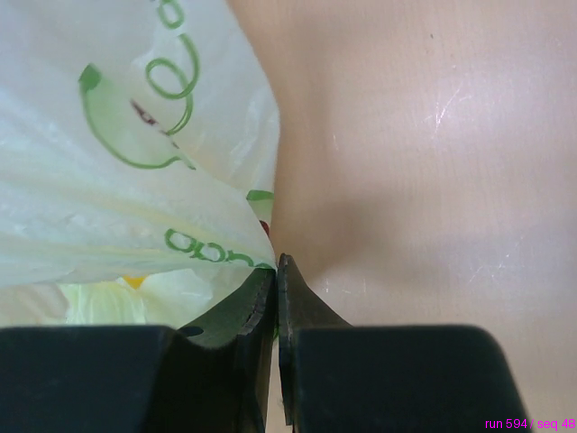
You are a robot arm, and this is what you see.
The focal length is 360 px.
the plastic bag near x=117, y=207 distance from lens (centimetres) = 15.9
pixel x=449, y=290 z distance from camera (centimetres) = 18.4
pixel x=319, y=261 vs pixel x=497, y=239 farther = pixel x=319, y=261
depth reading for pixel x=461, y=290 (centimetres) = 18.2
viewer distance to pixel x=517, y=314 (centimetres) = 17.5
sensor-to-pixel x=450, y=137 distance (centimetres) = 17.5
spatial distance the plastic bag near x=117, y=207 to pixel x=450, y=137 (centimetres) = 16.1
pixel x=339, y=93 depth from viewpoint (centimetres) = 19.0
